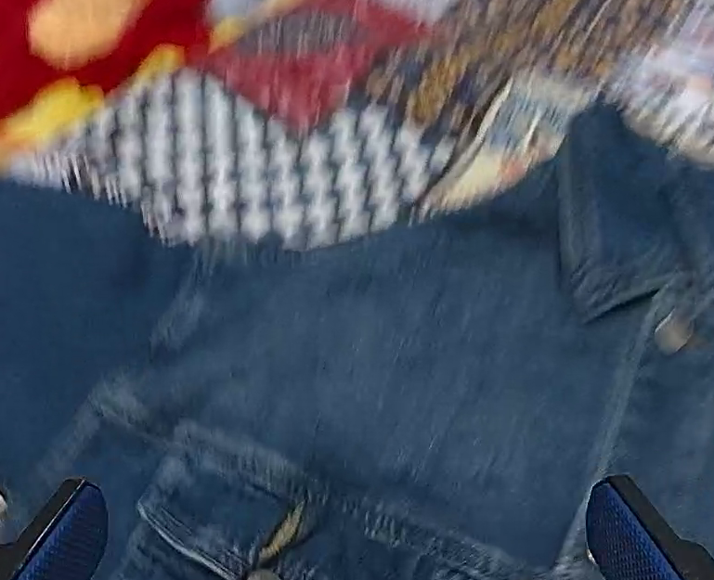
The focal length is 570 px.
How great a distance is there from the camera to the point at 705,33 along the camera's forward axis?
0.421 m

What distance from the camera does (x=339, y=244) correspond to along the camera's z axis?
1.036ft

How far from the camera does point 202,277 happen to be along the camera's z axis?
12.43 inches

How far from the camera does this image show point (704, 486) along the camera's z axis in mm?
189

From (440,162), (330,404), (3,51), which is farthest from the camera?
(3,51)

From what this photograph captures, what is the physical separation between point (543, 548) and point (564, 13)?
0.446 meters

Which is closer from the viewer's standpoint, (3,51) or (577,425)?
(577,425)

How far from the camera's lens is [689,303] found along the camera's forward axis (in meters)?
0.224

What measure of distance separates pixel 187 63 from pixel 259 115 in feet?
0.315

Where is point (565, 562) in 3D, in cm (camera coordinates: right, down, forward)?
(7.5, 9.6, 17.8)

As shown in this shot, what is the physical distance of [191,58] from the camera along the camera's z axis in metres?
0.419

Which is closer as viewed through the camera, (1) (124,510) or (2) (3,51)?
(1) (124,510)

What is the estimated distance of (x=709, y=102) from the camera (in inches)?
11.72

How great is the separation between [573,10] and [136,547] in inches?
20.23

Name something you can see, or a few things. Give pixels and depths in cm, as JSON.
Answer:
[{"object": "patchwork bedspread", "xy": [526, 5], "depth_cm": 46.3}, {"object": "blue denim jacket", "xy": [433, 393], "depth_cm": 23.0}]

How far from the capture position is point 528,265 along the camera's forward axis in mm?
258

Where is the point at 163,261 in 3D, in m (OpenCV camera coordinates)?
(-0.115, -0.018, 0.327)

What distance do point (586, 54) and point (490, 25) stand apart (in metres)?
0.108
